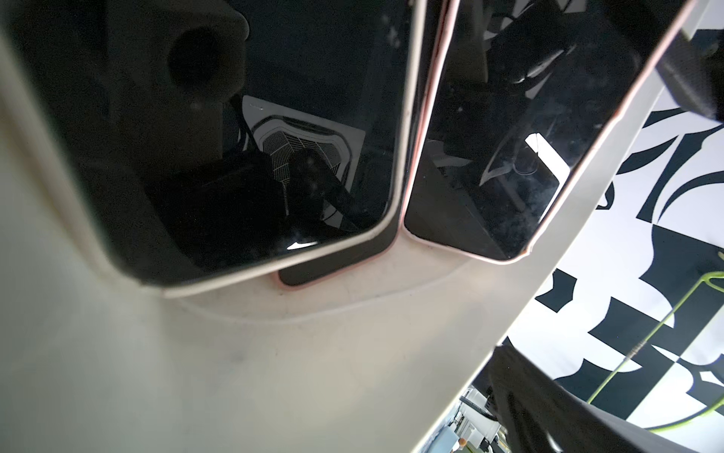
Q: ok so pixel <636, 263> and pixel <560, 308>, which one is further away from the camera in this shot
A: Pixel <560, 308>
Q: Estimate depth: pixel <569, 269>. (in cm) Round it.
A: 60 centimeters
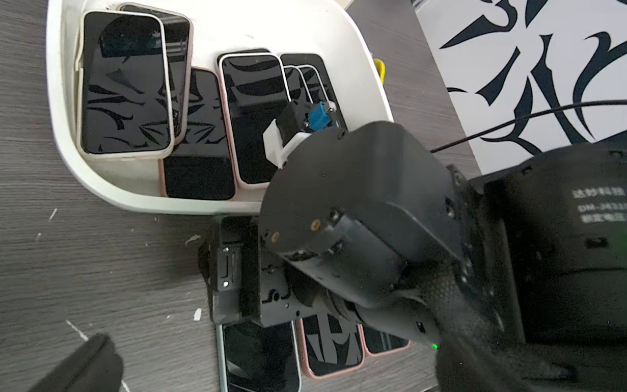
Q: ok so pixel <550, 83> and pixel <361, 388>, which one is further away from the camera in this shot
A: Pixel <550, 83>
Q: Estimate depth: pixel <152, 36>. (in cm) Round it.
A: 32 centimeters
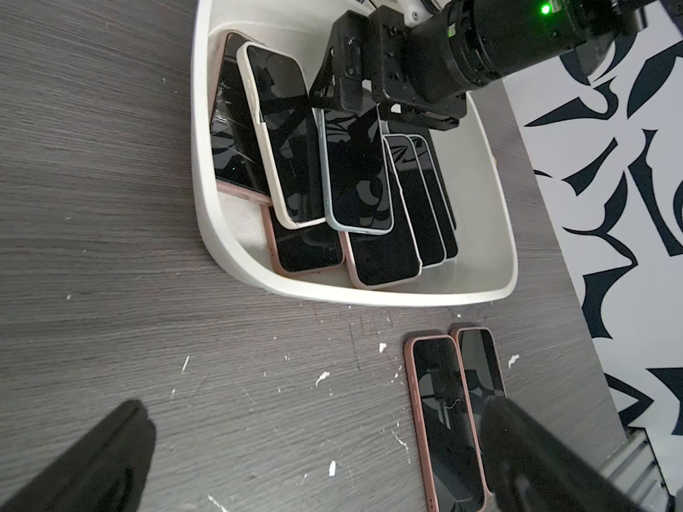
Q: ok so pixel <542, 389> and pixel <212, 270>, which one is further away from the camera in this shot
A: Pixel <542, 389>
Q: Estimate depth: pixel <156, 352>. (in cm) Round it.
A: 22 centimeters
